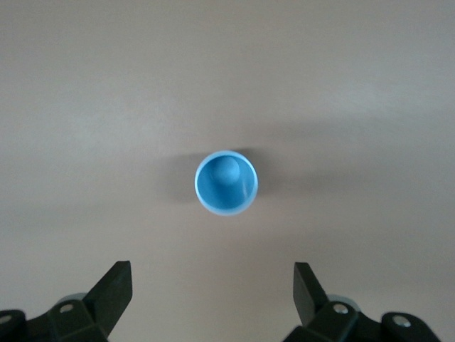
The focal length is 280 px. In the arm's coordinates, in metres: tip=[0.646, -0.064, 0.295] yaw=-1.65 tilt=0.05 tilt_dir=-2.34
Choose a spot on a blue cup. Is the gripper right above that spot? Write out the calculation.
Blue cup: at (226, 183)
Where the gripper would land: (215, 206)
Offset right in the picture ≈ 0.017 m
Offset up in the picture ≈ 0.015 m
Picture right, in the arm's axes = (cos(yaw), sin(yaw)) = (cos(-1.65), sin(-1.65)) = (-0.079, -0.997)
Picture up, in the arm's axes = (-sin(yaw), cos(yaw)) = (0.997, -0.079)
Move = offset right · picture right + offset up · picture up = 0.017 · (-0.079, -0.997) + 0.015 · (0.997, -0.079) = (0.014, -0.018) m
Goal = tip + move = (0.646, -0.064) + (0.014, -0.018) = (0.660, -0.082) m
Length of the move = √(0.014² + (-0.018)²) = 0.023 m
Lined up (within 0.02 m)? 0.023 ≥ 0.02, so no
